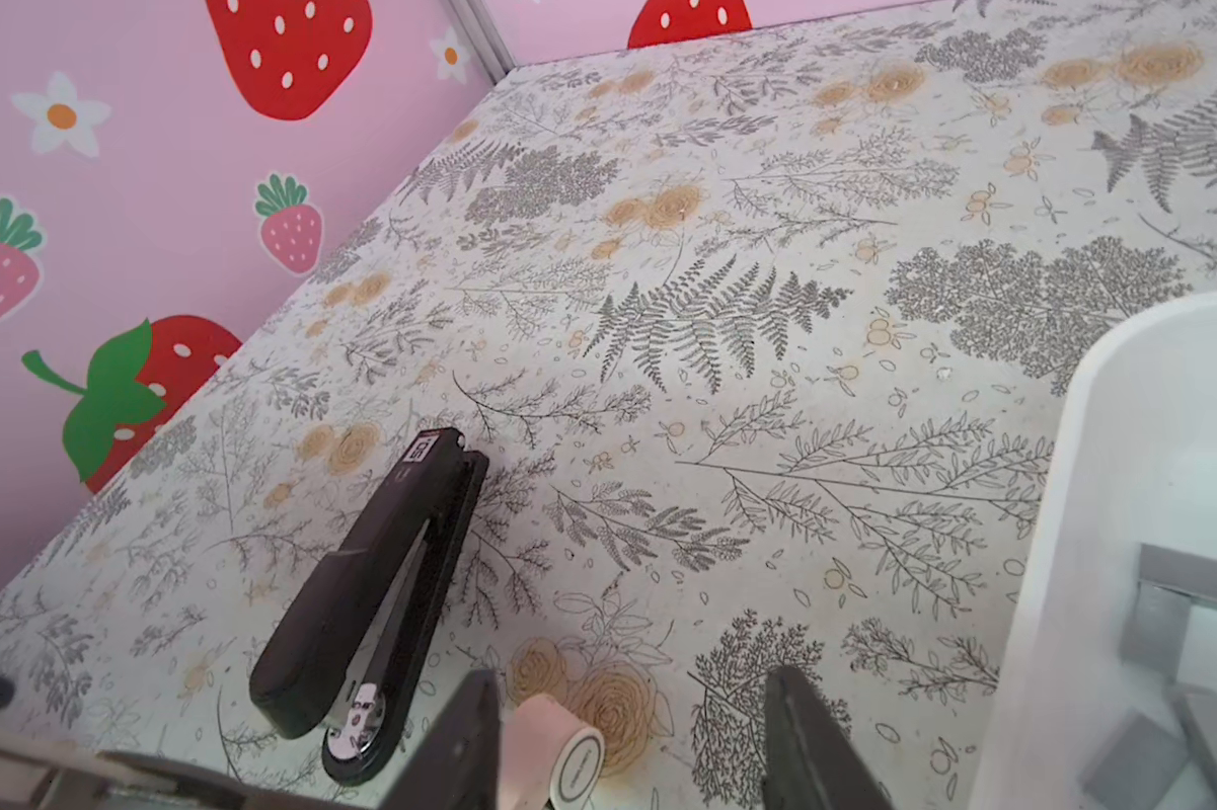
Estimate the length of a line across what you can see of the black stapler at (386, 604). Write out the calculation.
Real size: about 14.5 cm
Edge pixels: (309, 731), (478, 453)
Size in the image = sqrt((478 - 309)^2 + (731 - 453)^2) = 325 px
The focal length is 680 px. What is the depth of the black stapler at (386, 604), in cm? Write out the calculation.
Depth = focal length * real size / size in the image = 680 * 14.5 / 325 = 30.3 cm
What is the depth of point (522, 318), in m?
0.468
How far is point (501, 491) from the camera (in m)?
0.368
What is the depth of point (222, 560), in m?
0.422
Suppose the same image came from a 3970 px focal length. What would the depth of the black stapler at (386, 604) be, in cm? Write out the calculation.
Depth = focal length * real size / size in the image = 3970 * 14.5 / 325 = 177.1 cm
